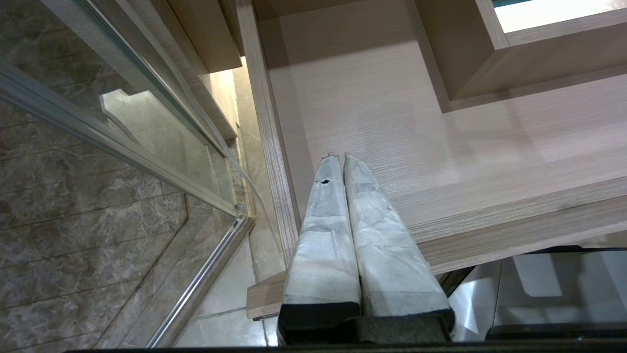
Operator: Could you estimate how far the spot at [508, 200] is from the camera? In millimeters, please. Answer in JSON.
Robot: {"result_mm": 387}
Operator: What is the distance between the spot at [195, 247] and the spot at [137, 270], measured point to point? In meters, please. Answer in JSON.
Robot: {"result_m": 0.107}
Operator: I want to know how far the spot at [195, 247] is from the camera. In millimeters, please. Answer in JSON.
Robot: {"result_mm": 557}
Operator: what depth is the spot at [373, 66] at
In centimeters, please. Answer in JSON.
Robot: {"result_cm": 42.9}
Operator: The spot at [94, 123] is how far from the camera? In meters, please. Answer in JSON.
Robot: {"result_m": 0.227}
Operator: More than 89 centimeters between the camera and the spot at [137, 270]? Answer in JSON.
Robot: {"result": false}
